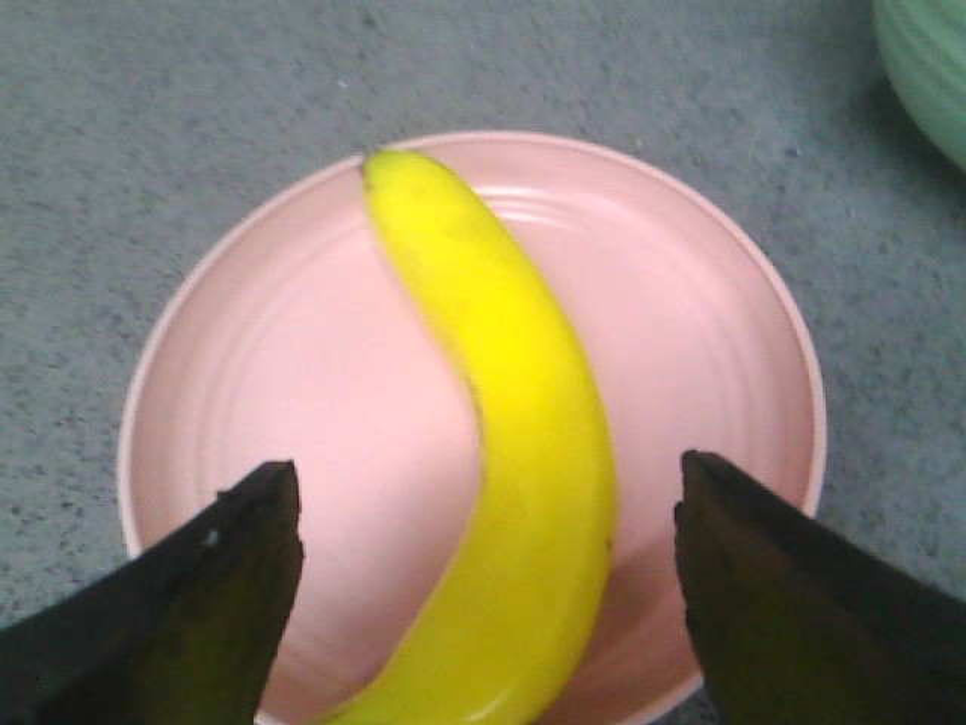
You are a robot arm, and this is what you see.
Relative to my fingers, the banana at (521, 438) is on my right.
To aim the arm at the bowl at (929, 62), jog it 135mm to the right and 69mm up.
To center on the plate at (289, 379), the arm must translate left.
